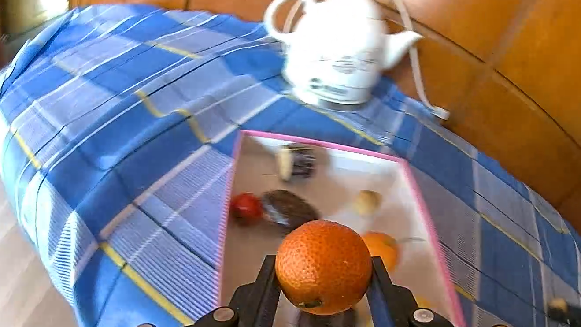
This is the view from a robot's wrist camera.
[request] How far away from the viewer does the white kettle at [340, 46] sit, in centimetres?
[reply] around 33.0 centimetres
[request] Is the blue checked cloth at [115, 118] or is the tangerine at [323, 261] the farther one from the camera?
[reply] the blue checked cloth
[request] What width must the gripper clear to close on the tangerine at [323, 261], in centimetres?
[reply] around 3.8 centimetres
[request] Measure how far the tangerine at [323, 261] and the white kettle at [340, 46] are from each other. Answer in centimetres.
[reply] around 32.3 centimetres
